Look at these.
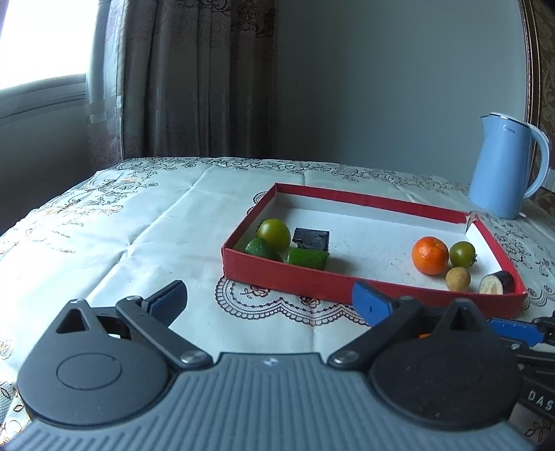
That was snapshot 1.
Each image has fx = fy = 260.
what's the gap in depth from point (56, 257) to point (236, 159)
approx. 408 mm

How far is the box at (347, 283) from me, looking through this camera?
approx. 197 mm

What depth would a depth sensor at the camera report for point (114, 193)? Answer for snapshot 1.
approx. 423 mm

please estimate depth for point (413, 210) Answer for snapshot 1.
approx. 339 mm

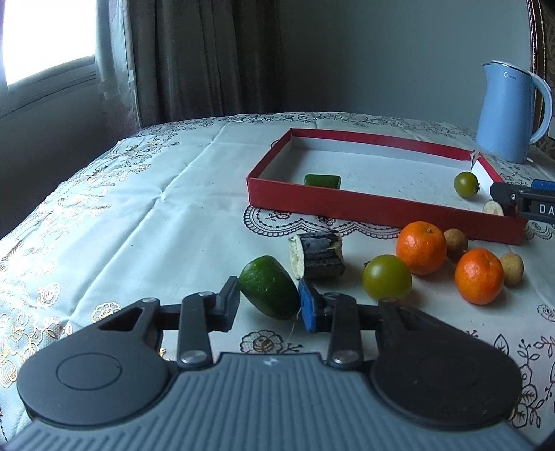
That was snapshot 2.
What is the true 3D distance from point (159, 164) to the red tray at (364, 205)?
approx. 336 mm

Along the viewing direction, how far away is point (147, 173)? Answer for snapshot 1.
approx. 506 mm

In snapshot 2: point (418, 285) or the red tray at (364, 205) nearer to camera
point (418, 285)

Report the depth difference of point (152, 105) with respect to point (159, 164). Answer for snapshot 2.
approx. 290 mm

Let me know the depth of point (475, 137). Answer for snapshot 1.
approx. 876 mm

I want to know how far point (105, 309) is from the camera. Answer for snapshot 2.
approx. 166 mm

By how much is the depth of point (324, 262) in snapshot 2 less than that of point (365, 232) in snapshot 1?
148 mm

